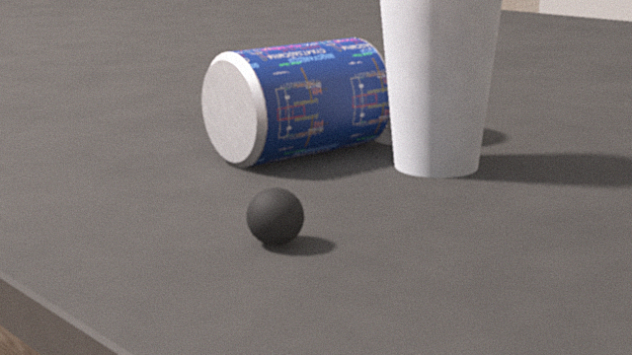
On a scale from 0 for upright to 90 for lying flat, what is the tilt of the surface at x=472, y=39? 6°
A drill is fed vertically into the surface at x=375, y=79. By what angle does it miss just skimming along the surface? 23°
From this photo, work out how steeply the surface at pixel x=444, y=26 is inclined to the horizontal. 84°
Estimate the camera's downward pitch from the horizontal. 16°
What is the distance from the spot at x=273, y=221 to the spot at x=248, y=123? 13.9 centimeters
